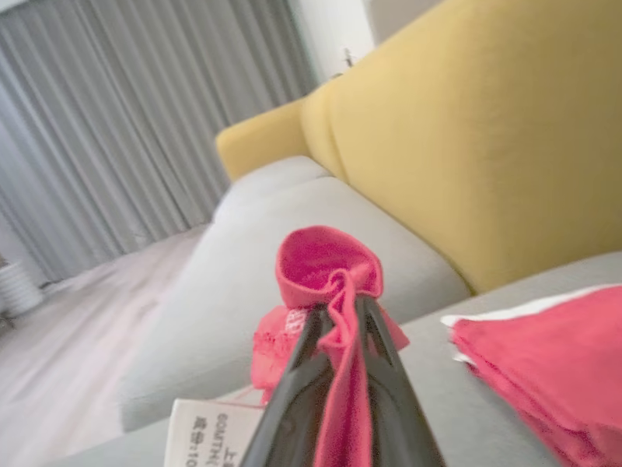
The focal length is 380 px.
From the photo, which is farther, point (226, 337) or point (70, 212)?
point (70, 212)

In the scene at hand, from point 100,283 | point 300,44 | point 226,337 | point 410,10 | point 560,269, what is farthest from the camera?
point 300,44

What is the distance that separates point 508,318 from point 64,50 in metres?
3.891

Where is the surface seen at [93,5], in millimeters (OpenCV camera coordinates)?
(-1637, -1718, 3184)

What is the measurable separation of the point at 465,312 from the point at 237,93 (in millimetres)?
3378

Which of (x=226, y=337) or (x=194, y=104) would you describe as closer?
(x=226, y=337)

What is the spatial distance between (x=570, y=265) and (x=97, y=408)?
4.528ft

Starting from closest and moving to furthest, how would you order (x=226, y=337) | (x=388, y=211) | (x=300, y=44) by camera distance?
(x=226, y=337) < (x=388, y=211) < (x=300, y=44)

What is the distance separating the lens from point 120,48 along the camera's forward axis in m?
3.274

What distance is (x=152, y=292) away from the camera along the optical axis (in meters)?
2.202

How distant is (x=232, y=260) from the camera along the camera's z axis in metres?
0.850

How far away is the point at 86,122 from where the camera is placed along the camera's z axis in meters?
3.375

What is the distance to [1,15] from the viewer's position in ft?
10.301

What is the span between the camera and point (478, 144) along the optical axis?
1.496 ft

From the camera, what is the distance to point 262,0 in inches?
129.04

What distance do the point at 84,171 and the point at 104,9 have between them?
1.259 meters

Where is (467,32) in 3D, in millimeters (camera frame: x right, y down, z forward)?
(175, -224, 441)

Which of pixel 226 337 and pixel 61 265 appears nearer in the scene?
pixel 226 337

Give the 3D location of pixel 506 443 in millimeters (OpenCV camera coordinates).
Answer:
(118, 126, 210)

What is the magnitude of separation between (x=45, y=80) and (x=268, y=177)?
2.451 metres

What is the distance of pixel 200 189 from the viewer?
11.796 feet

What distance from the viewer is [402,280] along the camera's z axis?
54.5 cm

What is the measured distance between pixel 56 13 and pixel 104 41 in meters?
0.374
